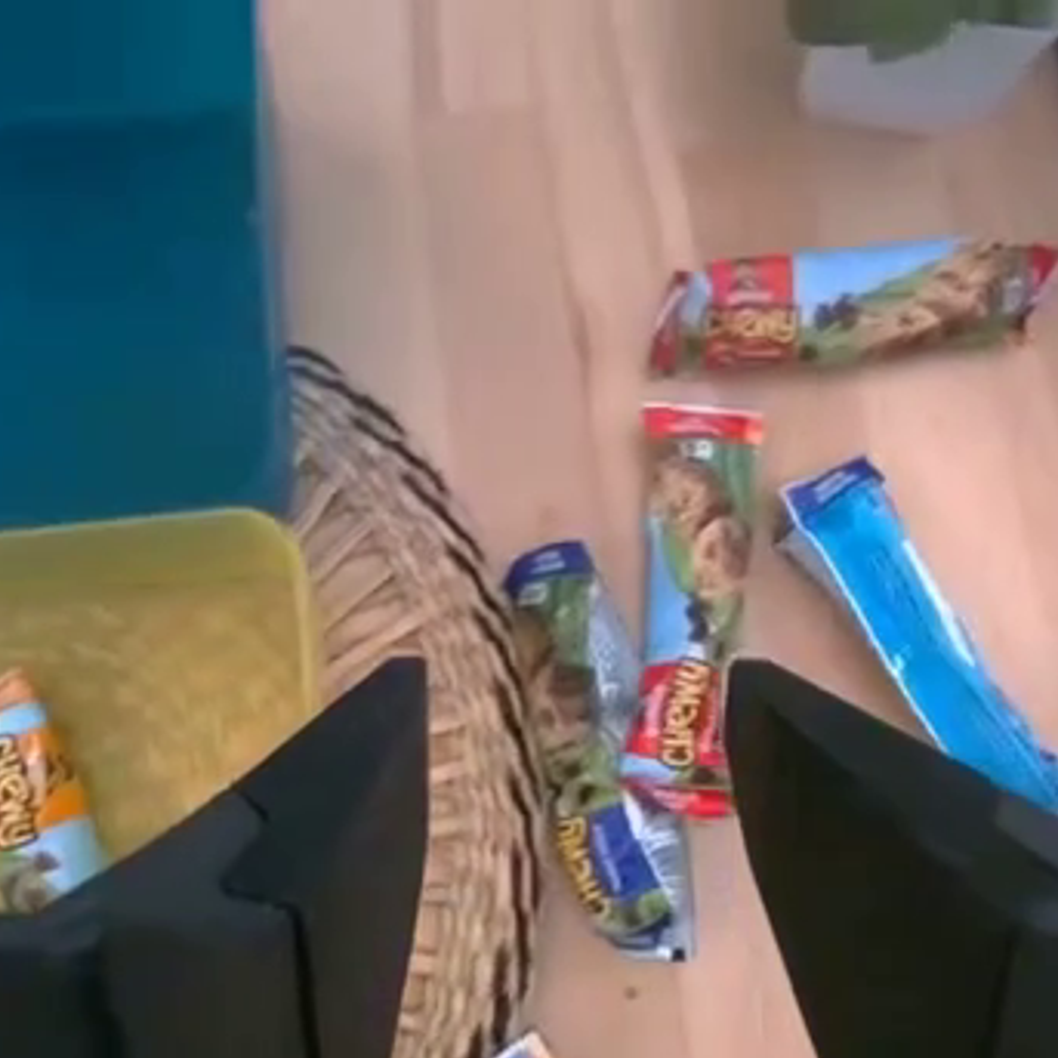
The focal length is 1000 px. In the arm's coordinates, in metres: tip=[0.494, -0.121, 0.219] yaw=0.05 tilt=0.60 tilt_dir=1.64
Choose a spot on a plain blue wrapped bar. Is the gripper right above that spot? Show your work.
Plain blue wrapped bar: pixel (926, 630)
Spot straight below the gripper: (512, 775)
Gap right in the image: about 0.128 m
Gap up in the image: about 0.044 m
Image right, in the arm's axes = (cos(yaw), sin(yaw)) = (cos(0.05), sin(0.05)) = (0.999, 0.050)
Image up, in the arm's axes = (-sin(yaw), cos(yaw)) = (-0.050, 0.999)
Move = gap right * image right + gap up * image up = 0.128 * (0.999, 0.050) + 0.044 * (-0.050, 0.999) = (0.126, 0.050) m
Goal = tip + move = (0.494, -0.121) + (0.126, 0.050) = (0.620, -0.071) m
Distance to move = sqrt(0.126^2 + 0.050^2) = 0.136 m
Lined up (within 0.02 m)? 0.136 >= 0.02, so no
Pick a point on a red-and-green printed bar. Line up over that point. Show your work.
Red-and-green printed bar: pixel (852, 303)
Spot straight below the gripper: (512, 775)
Gap right in the image: about 0.112 m
Gap up in the image: about 0.152 m
Image right, in the arm's axes = (cos(yaw), sin(yaw)) = (cos(0.05), sin(0.05)) = (0.999, 0.050)
Image up, in the arm's axes = (-sin(yaw), cos(yaw)) = (-0.050, 0.999)
Move = gap right * image right + gap up * image up = 0.112 * (0.999, 0.050) + 0.152 * (-0.050, 0.999) = (0.104, 0.157) m
Goal = tip + move = (0.494, -0.121) + (0.104, 0.157) = (0.598, 0.036) m
Distance to move = sqrt(0.104^2 + 0.157^2) = 0.188 m
Already lined up (within 0.02 m)? 0.188 >= 0.02, so no
